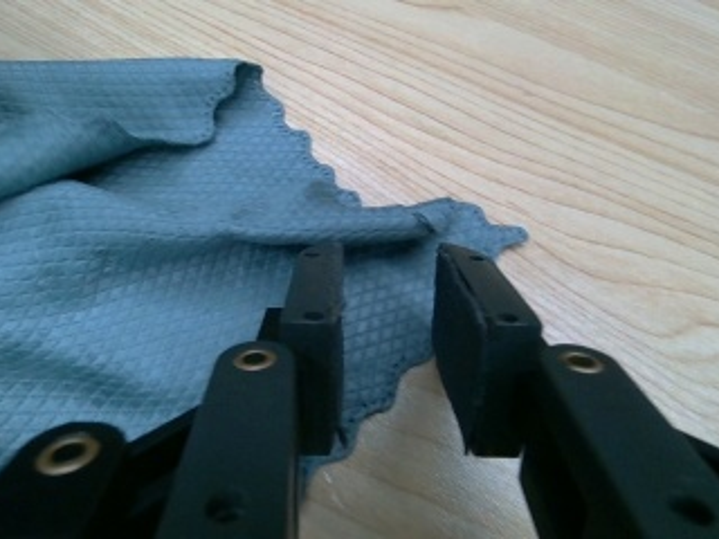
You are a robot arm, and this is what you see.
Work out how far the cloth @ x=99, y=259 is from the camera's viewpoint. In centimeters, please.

9.4 centimeters

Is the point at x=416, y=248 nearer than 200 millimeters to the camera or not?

Yes

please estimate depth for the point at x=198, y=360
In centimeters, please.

9.2 centimeters

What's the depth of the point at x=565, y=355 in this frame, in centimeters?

7.1 centimeters

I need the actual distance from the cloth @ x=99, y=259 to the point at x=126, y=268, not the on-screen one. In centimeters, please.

0.5 centimeters

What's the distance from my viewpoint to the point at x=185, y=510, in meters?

0.046 meters

